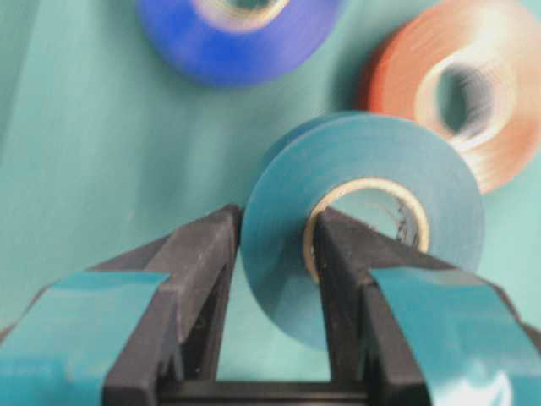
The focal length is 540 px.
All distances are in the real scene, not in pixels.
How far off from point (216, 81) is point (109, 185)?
57 mm

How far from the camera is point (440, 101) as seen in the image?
0.755ft

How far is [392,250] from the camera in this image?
3.96 inches

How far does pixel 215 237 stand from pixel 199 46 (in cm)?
9.7

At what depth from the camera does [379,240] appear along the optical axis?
0.108 metres

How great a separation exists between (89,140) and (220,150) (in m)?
0.049

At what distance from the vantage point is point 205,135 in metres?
0.209

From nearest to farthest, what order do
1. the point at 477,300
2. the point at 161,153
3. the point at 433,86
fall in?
1. the point at 477,300
2. the point at 161,153
3. the point at 433,86

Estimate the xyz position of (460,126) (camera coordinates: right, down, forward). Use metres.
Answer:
(0.087, -0.032, 0.234)

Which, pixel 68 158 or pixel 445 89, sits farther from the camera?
pixel 445 89

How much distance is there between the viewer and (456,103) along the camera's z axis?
23.2cm

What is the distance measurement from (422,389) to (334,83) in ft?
0.567

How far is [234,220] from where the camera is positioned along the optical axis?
13.6 centimetres

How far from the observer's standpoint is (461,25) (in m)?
0.207

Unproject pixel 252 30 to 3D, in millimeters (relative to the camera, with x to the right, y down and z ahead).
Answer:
(-3, -60, 190)

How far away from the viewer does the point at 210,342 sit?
124 mm

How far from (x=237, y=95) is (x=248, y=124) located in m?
0.012

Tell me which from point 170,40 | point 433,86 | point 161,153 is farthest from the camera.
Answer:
point 433,86

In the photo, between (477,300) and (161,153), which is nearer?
(477,300)

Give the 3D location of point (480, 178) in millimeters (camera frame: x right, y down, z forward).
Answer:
(88, -8, 216)

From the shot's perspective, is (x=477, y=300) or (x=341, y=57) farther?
(x=341, y=57)

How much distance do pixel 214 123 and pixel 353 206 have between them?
0.217ft

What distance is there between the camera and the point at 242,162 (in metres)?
0.214
